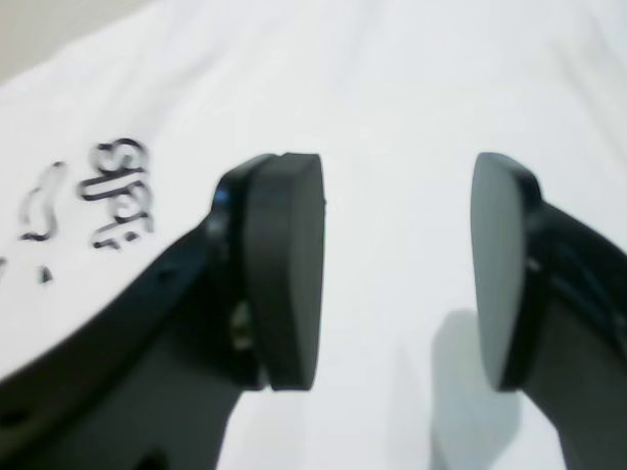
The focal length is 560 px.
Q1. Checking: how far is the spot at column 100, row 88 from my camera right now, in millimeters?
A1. 335 millimeters

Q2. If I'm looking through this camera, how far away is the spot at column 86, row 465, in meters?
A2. 0.064 meters

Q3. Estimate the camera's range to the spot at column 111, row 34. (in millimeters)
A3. 344 millimeters

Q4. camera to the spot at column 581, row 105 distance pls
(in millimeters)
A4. 193 millimeters

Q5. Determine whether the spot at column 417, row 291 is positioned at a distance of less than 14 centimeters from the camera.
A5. no

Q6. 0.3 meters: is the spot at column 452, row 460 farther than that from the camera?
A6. no

